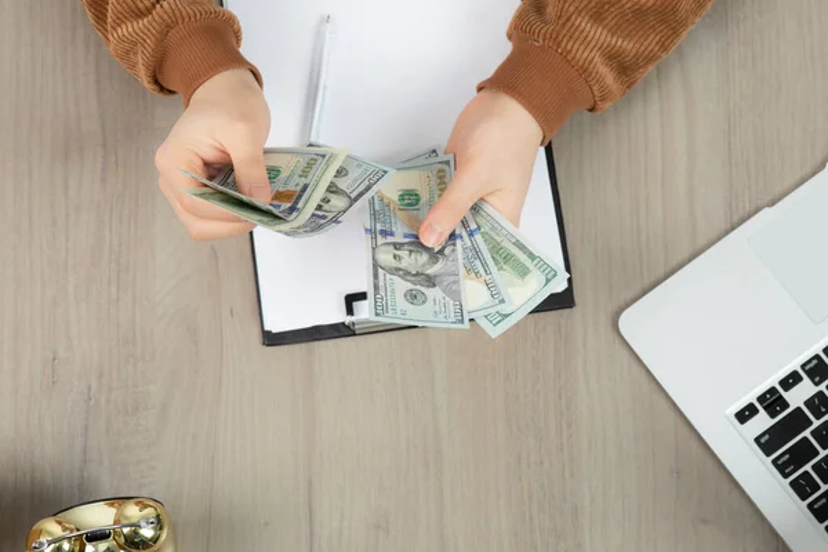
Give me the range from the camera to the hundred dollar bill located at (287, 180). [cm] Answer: 84.8 cm
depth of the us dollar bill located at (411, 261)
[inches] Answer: 34.3 in
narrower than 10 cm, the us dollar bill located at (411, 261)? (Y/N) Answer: Y
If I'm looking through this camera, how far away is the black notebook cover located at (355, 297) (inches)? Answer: 35.0 in
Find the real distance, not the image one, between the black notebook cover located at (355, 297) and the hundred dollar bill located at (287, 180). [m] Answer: 0.104 m
